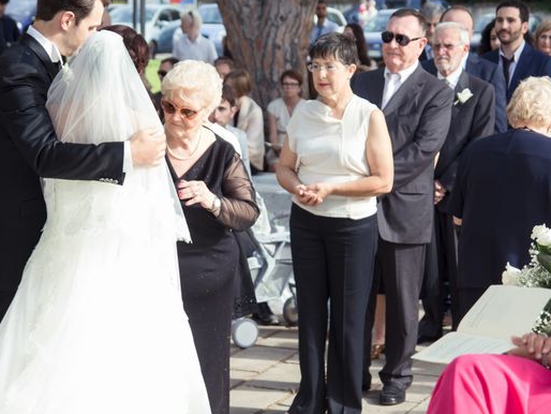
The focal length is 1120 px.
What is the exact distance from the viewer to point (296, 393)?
6184 millimetres

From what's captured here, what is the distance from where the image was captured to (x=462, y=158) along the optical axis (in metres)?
5.86

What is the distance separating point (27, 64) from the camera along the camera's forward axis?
4.36m

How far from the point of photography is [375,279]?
20.8 ft

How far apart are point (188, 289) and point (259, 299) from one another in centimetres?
274

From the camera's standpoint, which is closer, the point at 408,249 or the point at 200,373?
the point at 200,373

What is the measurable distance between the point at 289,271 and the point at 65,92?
3784 mm

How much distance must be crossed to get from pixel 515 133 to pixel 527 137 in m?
0.08

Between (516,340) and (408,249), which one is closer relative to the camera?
(516,340)

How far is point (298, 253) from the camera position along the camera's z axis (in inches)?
222

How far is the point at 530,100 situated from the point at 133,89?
81.5 inches

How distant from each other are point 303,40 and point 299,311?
5774 millimetres

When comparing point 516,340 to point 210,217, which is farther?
point 210,217

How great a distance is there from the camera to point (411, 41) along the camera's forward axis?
6089mm

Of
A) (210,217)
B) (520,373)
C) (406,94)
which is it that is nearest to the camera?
(520,373)

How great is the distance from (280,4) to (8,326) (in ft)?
22.9

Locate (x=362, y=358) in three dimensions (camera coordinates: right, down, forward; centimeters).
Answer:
(45, 78, 576)

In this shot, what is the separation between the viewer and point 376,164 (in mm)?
5455

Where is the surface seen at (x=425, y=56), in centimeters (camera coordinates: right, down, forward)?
(117, -118, 874)

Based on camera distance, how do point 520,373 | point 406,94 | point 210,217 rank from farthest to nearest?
1. point 406,94
2. point 210,217
3. point 520,373

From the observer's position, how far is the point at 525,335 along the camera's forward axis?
414 centimetres

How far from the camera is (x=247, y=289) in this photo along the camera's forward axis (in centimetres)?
530

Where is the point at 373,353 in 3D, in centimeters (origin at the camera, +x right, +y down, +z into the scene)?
(60, 90, 684)
